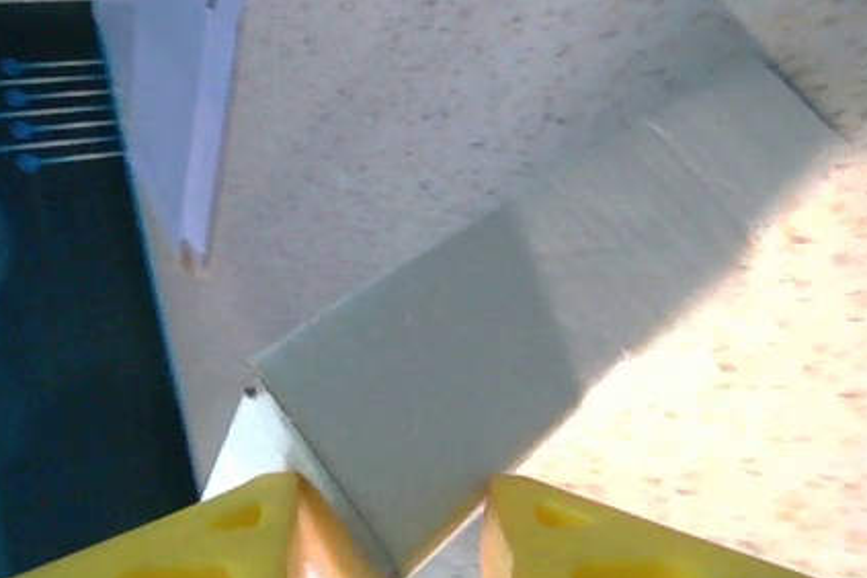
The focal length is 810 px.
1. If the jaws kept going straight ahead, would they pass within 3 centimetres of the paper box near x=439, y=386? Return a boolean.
True
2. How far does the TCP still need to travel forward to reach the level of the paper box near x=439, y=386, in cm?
The paper box near x=439, y=386: 0.6 centimetres.
